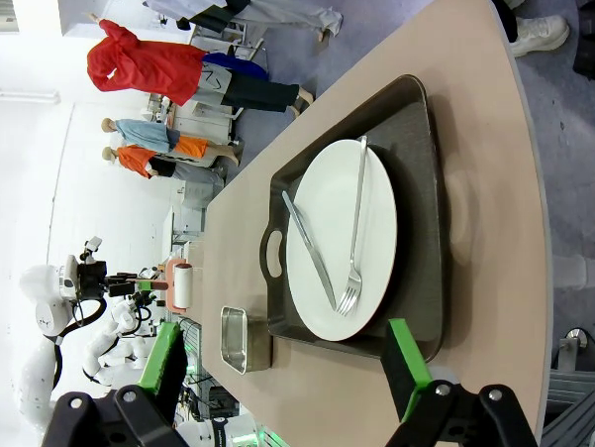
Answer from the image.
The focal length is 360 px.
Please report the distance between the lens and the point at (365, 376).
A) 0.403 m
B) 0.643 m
A) 0.403 m

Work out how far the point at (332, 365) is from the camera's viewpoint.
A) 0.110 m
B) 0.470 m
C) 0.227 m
B) 0.470 m

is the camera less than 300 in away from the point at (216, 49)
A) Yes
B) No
A) Yes

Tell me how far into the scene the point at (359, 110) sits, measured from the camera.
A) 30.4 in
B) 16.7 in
B) 16.7 in

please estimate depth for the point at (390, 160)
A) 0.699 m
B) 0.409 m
B) 0.409 m

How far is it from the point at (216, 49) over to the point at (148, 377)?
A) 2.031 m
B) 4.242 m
B) 4.242 m

